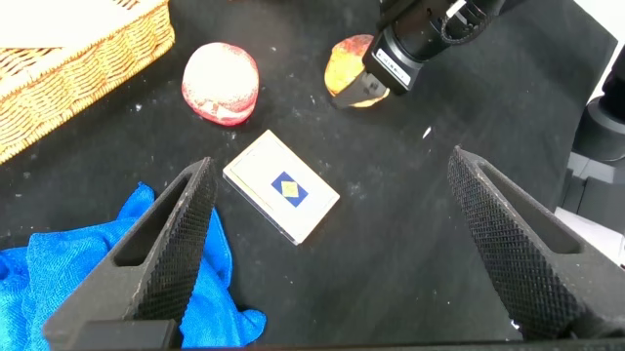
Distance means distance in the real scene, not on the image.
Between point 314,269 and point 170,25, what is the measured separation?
0.277m

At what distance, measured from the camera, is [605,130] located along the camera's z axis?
45.5 centimetres

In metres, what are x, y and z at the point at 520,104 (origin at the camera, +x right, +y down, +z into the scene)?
(0.311, -0.101, 0.453)

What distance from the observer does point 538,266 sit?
7.8 centimetres

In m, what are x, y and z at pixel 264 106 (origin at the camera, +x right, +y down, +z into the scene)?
(-0.045, -0.072, 0.336)

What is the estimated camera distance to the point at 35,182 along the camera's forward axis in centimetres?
25.4

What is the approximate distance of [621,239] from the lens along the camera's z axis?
441 mm

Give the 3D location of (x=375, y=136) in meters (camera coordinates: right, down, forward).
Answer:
(0.080, -0.044, 0.364)

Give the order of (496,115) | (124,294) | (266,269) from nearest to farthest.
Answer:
(124,294) < (266,269) < (496,115)

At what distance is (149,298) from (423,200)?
32.9 cm

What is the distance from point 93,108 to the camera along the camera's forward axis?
285 millimetres

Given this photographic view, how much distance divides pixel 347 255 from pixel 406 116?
7.47 inches

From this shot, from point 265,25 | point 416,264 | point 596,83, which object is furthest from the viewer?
point 596,83

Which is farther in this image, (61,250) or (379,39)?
(379,39)

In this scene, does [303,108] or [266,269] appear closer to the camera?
[266,269]

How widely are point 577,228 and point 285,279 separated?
0.434 meters

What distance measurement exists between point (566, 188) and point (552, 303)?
20.50 inches

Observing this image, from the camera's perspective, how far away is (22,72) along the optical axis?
0.709 feet

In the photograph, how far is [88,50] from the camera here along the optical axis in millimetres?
239

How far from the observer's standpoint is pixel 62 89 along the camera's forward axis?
0.813 ft

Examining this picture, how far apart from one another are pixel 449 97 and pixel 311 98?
0.196 meters

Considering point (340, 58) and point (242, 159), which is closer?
point (242, 159)

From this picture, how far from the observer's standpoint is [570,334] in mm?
70
